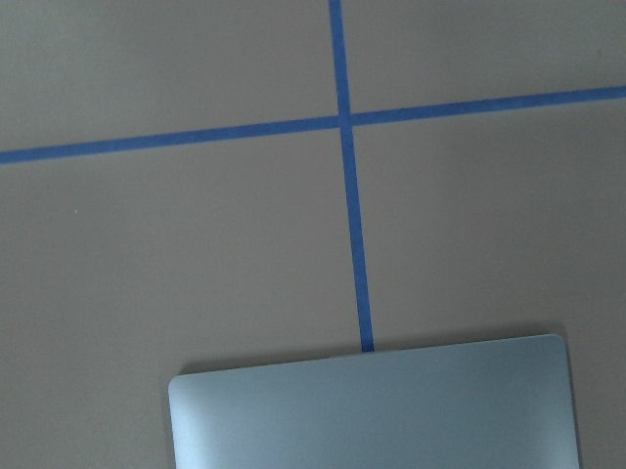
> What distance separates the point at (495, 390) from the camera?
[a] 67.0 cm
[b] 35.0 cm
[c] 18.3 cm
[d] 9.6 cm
b
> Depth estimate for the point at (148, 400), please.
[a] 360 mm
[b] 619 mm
a
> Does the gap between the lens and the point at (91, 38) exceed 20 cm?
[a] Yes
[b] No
a
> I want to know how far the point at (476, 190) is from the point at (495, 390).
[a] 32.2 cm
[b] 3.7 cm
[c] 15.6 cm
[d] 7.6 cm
c
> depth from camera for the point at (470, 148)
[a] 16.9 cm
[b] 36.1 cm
b
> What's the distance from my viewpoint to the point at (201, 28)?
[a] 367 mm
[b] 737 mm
a
